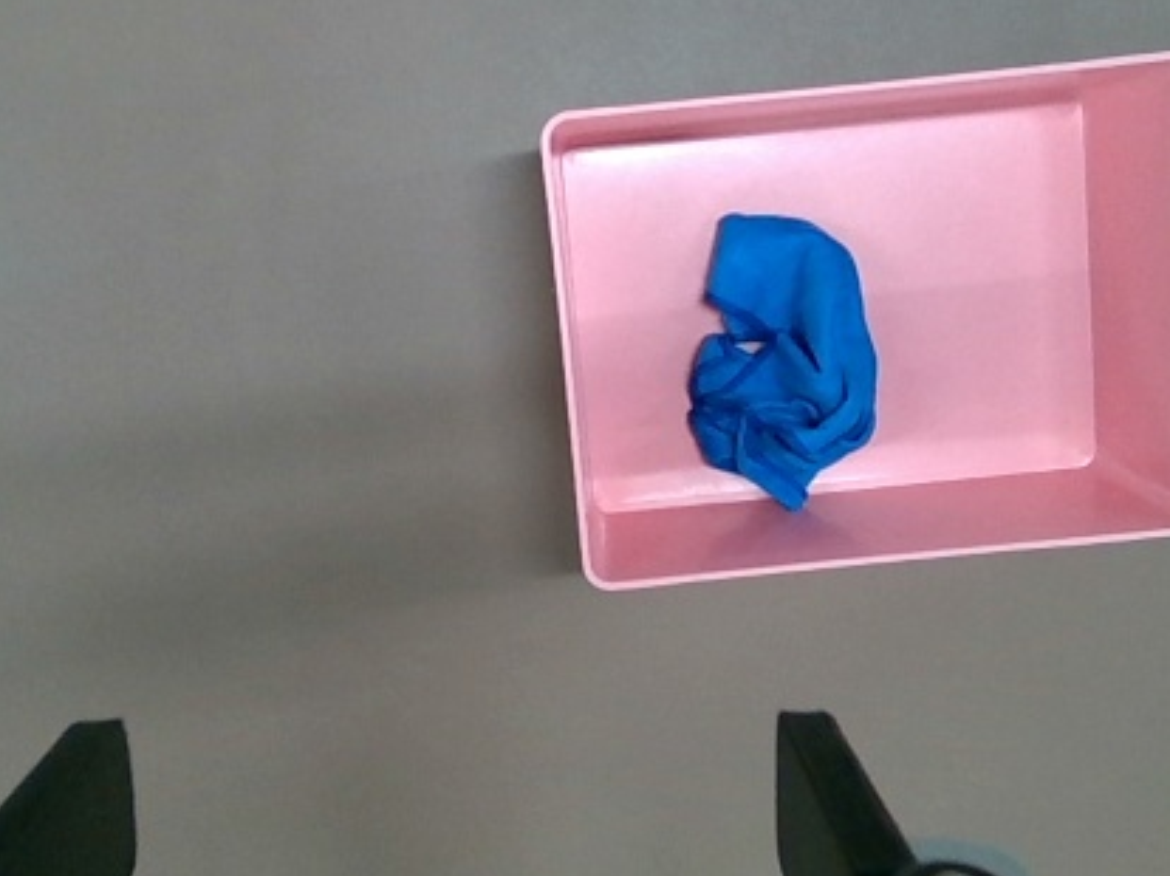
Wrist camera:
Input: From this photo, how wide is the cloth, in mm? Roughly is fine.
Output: 99
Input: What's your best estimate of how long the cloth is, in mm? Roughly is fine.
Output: 163
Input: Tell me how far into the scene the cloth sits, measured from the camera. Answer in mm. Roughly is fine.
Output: 622
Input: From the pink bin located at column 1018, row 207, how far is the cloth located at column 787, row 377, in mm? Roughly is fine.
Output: 166
